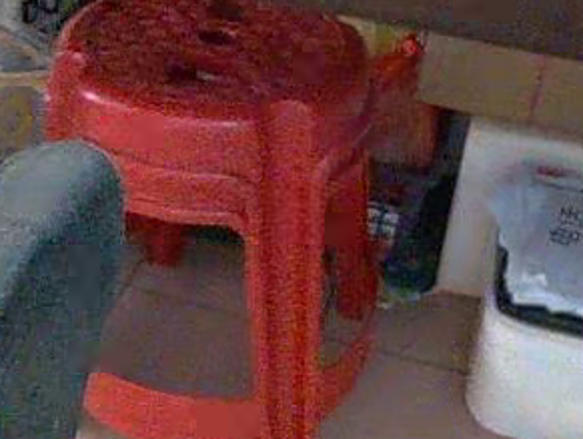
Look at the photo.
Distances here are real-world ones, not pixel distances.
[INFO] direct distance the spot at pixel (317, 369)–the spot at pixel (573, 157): 0.396 m.
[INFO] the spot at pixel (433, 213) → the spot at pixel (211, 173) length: 0.509 m.
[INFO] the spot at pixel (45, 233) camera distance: 0.078 m.
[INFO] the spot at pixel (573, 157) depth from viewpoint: 0.955 m.
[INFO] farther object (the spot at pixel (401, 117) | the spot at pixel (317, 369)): The spot at pixel (401, 117).
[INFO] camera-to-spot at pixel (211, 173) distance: 0.726 m.
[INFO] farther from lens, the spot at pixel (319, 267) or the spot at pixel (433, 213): The spot at pixel (433, 213).
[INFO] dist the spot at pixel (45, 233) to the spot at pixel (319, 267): 0.698 m.
